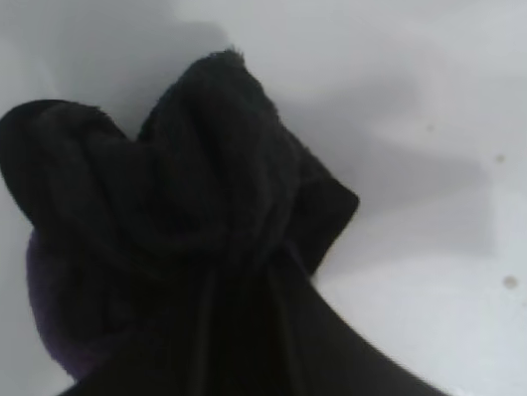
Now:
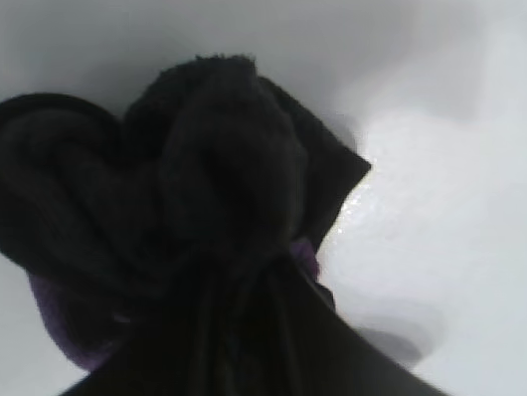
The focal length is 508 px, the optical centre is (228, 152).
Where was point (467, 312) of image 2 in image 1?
out of view
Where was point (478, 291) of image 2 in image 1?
out of view
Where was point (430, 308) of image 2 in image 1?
out of view
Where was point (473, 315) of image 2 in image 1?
out of view
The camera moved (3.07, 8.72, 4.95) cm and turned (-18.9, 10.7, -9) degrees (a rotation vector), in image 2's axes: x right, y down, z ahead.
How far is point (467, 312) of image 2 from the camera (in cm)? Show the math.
Same point in image 1: out of view, so can't triangulate
Depth ≈ 18.8 cm
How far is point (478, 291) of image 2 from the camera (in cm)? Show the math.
Same point in image 1: out of view, so can't triangulate
Depth ≈ 18.5 cm
